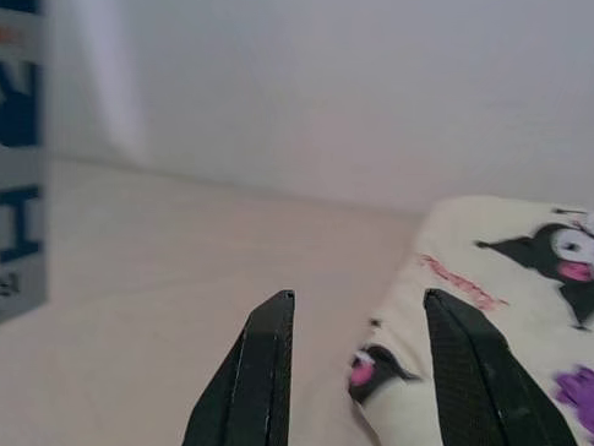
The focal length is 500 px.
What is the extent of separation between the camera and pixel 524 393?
74 mm

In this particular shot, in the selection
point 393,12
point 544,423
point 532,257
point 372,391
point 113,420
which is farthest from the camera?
point 393,12

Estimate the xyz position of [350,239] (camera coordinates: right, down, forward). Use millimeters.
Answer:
(100, 31, 915)

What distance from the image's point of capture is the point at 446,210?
0.85m

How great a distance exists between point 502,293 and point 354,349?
8.46 inches

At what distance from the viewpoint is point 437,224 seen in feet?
2.68

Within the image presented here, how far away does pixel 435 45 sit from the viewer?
87.3 centimetres

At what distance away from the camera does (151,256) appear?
35.70 inches

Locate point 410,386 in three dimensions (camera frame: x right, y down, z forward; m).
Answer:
(0.107, 0.153, 0.455)

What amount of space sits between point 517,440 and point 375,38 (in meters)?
0.92

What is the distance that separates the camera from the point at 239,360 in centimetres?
8.2

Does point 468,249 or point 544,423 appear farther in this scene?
point 468,249

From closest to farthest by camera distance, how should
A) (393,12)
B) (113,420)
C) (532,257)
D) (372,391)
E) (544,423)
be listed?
(544,423) → (372,391) → (113,420) → (532,257) → (393,12)

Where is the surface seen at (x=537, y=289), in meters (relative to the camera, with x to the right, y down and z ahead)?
(0.328, 0.091, 0.662)

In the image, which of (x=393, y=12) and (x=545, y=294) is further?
(x=393, y=12)

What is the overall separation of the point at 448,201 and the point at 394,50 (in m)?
0.29

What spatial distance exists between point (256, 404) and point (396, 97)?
0.92m

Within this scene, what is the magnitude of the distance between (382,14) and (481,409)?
91.1cm

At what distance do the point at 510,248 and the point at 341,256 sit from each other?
276mm

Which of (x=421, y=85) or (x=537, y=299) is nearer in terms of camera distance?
(x=537, y=299)

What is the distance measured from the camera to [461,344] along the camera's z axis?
8.5 centimetres

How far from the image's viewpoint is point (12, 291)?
0.26m

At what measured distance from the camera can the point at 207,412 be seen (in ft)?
0.24
